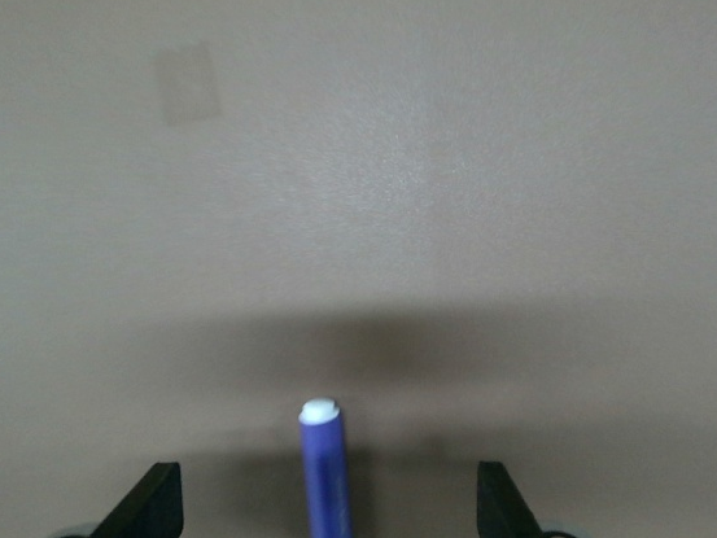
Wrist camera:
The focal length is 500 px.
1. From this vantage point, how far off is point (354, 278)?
approximately 7.6 inches
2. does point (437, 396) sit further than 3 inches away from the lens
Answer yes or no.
yes
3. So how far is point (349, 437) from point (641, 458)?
approximately 4.5 inches
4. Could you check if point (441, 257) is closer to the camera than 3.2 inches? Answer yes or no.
no
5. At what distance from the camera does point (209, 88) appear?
approximately 7.7 inches
